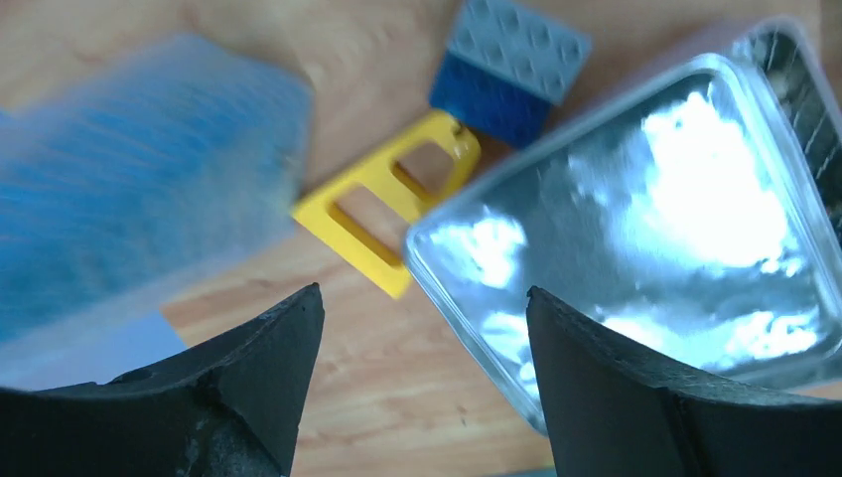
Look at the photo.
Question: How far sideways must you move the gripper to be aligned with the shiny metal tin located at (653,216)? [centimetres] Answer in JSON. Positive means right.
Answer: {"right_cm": 11.4}

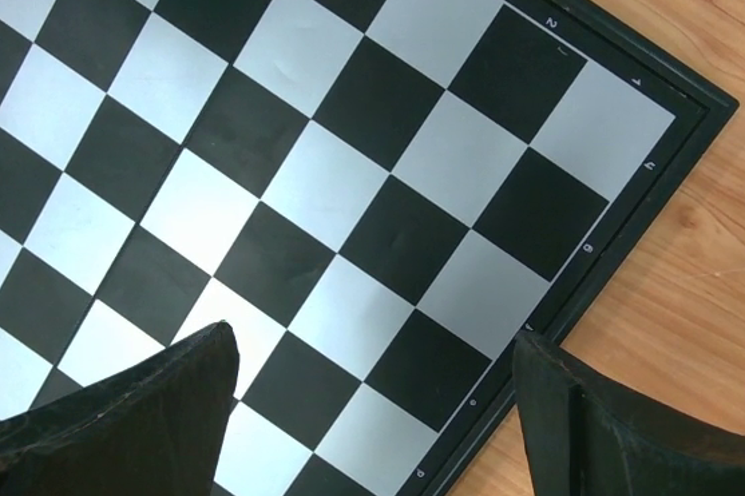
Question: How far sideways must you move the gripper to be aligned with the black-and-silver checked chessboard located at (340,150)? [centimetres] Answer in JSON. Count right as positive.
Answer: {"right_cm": -1.5}

